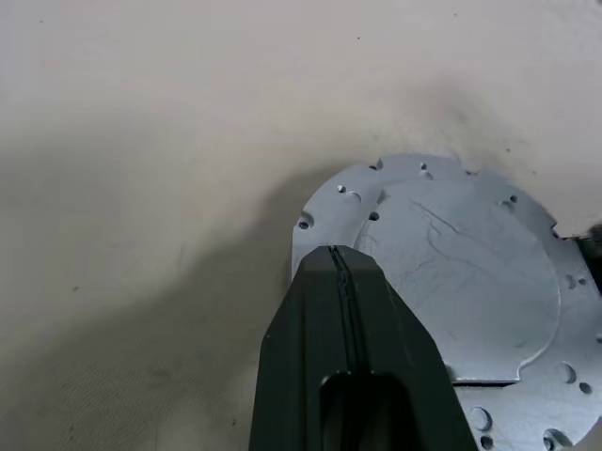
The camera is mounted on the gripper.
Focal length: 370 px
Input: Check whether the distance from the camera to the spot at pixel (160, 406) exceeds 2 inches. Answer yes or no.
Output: yes
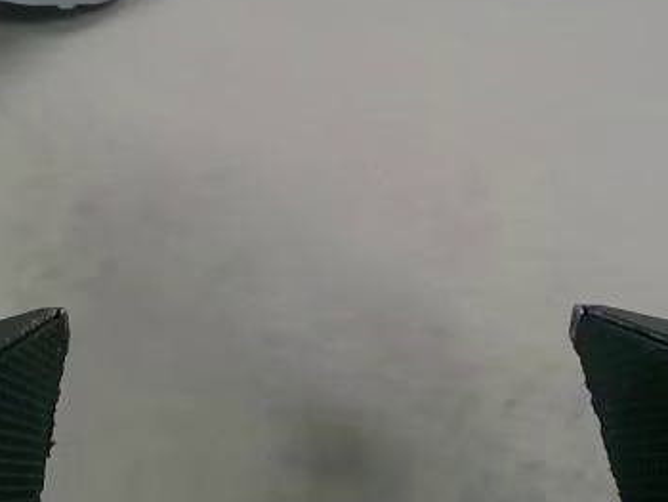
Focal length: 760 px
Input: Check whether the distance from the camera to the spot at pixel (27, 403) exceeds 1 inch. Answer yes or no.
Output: yes
